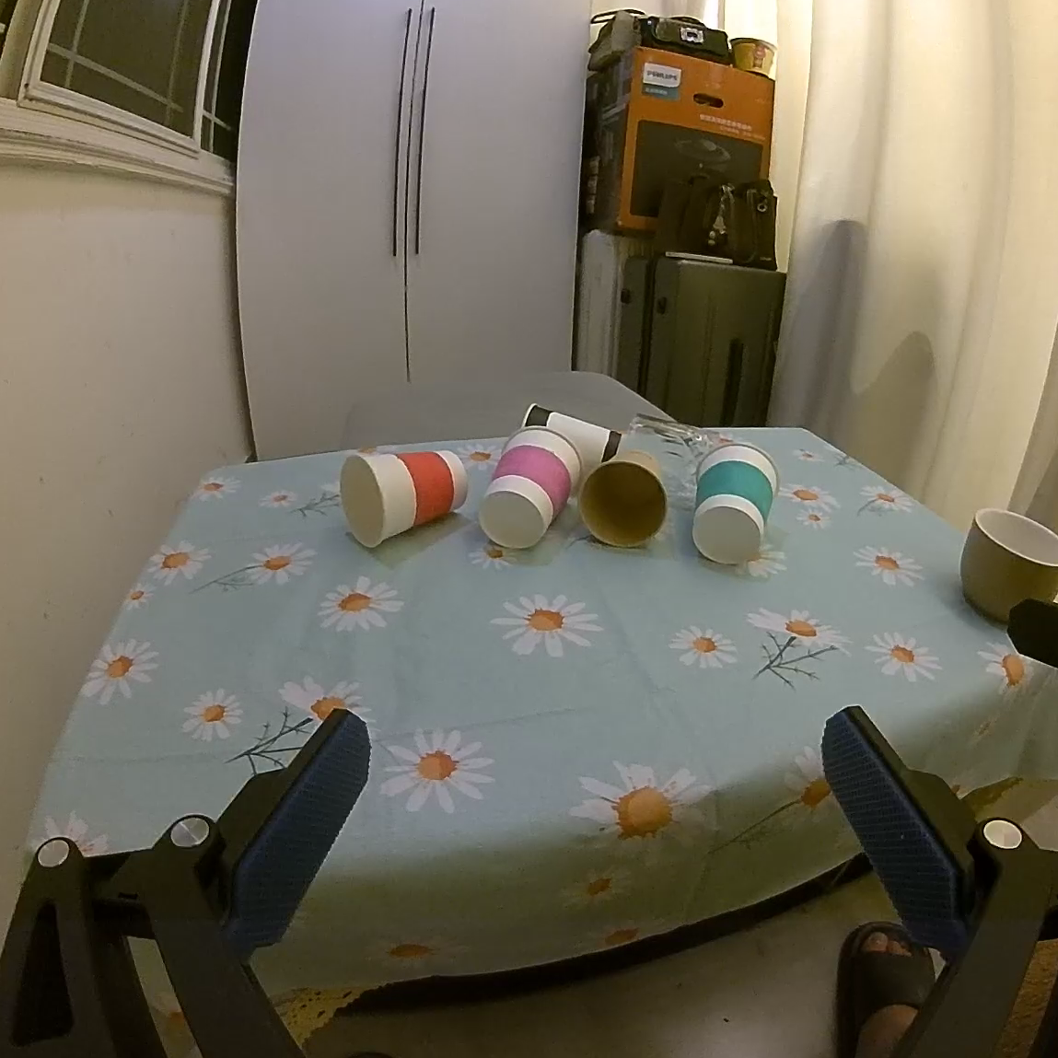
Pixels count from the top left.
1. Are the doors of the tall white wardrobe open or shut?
Shut
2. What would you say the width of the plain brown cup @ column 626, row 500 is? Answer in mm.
70 mm
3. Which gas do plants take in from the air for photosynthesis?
Carbon dioxide
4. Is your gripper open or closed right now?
Open
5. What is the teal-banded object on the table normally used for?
Holding drinks
